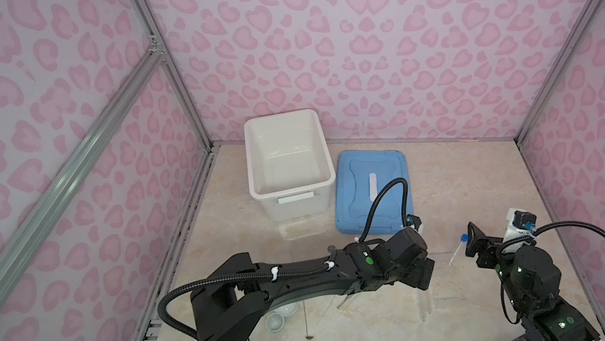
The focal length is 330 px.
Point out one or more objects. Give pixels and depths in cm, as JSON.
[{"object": "small white ceramic dish", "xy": [275, 322], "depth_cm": 82.2}, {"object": "clear glass stirring rod", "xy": [331, 302], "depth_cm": 86.3}, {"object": "white plastic storage bin", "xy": [289, 167], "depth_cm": 115.4}]
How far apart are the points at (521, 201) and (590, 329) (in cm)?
58.6
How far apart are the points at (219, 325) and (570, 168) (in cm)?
105.9
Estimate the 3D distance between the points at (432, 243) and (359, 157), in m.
0.385
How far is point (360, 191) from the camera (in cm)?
107.4
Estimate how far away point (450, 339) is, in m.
0.807
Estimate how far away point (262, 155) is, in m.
1.149
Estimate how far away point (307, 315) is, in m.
0.842
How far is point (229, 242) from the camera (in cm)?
98.2
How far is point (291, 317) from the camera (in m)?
0.827
